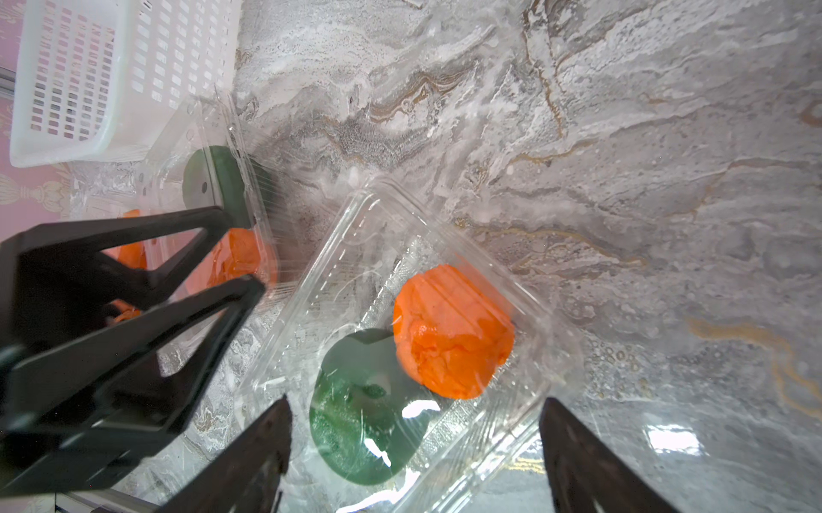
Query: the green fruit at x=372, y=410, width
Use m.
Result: 0.057 m
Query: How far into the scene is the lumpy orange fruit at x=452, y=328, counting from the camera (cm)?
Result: 13.5 cm
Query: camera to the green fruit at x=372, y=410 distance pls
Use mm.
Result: 142 mm
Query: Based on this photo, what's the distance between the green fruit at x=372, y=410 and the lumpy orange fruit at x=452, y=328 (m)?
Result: 0.056 m
